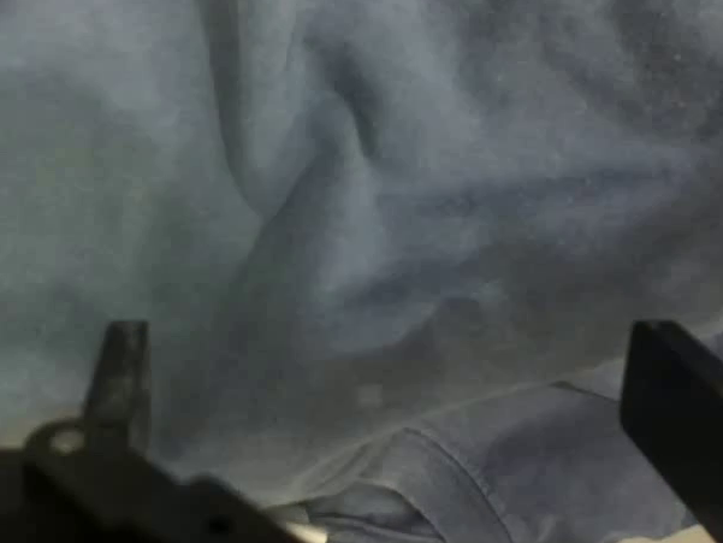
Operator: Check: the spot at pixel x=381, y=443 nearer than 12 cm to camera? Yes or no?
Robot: no
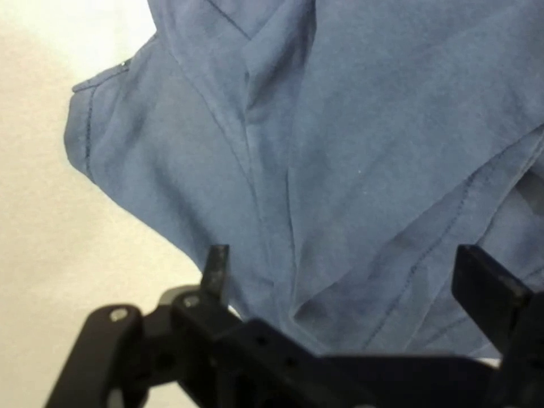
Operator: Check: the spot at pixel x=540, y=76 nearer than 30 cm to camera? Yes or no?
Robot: yes
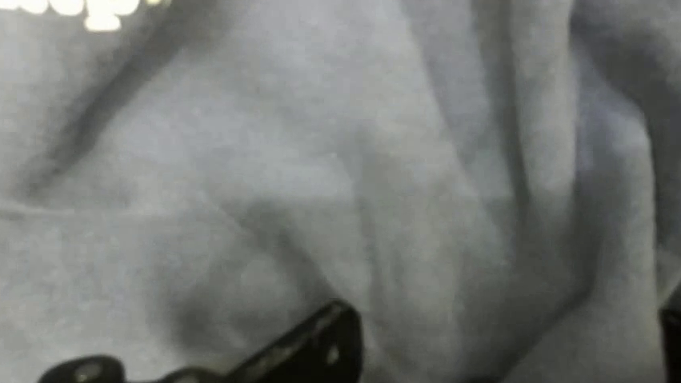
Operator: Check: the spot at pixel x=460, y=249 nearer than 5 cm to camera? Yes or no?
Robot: no
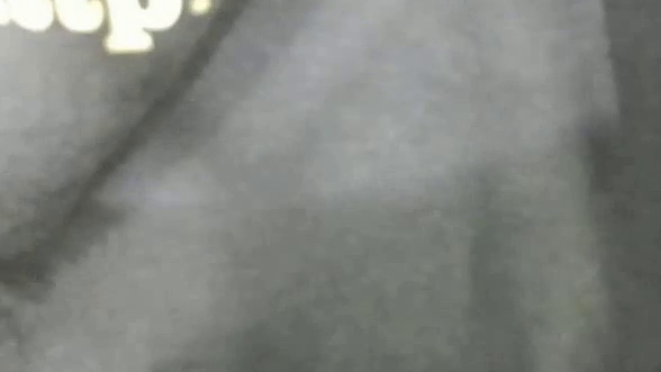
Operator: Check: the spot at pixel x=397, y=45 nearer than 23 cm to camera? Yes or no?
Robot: yes
